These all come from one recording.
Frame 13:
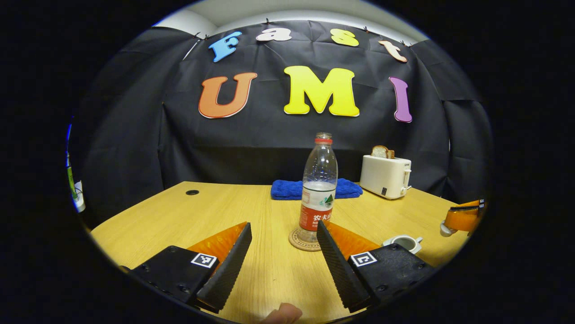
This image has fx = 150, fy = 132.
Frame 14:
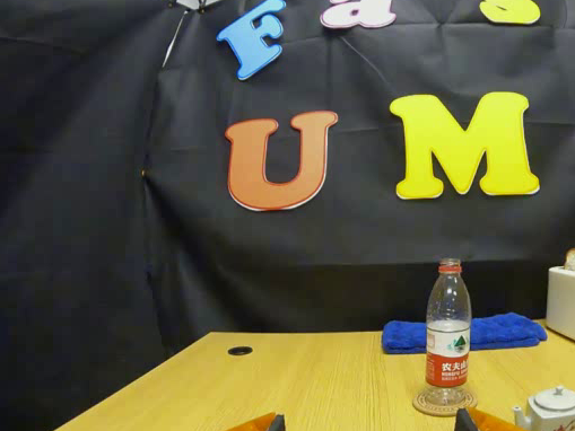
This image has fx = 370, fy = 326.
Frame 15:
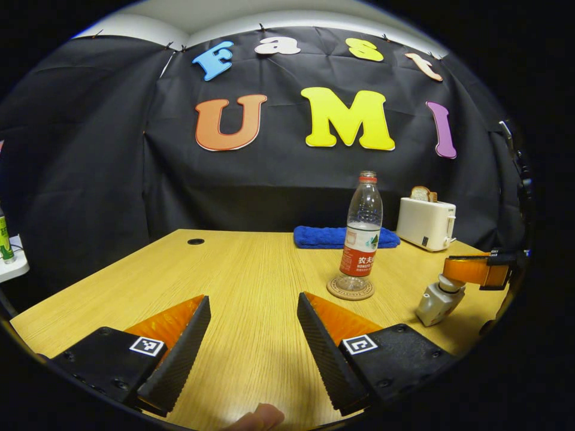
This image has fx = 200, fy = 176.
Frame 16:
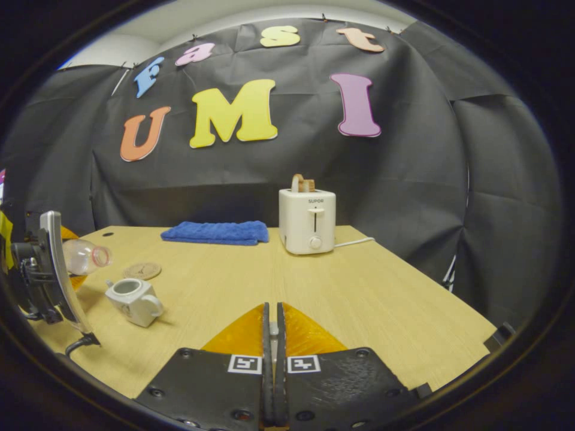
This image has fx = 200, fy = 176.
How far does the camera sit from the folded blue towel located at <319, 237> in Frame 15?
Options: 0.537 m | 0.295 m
0.537 m
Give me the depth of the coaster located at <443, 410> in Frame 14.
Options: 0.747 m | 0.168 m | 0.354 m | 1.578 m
0.354 m
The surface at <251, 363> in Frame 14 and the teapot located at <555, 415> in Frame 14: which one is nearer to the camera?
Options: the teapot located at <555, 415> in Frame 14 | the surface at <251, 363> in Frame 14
the teapot located at <555, 415> in Frame 14
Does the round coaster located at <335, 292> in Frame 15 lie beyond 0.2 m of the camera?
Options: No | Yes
Yes
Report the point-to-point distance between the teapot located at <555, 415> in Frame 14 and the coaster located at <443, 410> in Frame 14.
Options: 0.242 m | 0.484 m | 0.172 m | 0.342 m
0.172 m
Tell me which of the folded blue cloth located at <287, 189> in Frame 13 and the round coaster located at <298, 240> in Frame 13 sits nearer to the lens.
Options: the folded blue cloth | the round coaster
the round coaster
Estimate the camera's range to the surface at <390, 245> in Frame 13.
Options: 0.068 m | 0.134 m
0.068 m
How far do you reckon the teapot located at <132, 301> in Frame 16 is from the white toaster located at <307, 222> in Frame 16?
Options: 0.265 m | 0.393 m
0.393 m
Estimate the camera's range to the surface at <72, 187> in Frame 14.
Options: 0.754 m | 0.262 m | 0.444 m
0.754 m
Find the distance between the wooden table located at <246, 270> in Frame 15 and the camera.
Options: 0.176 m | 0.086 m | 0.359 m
0.359 m
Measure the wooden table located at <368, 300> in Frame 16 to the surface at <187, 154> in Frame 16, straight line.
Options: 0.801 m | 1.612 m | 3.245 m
0.801 m
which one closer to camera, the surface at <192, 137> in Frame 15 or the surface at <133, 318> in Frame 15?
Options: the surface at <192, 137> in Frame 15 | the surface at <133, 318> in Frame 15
the surface at <133, 318> in Frame 15
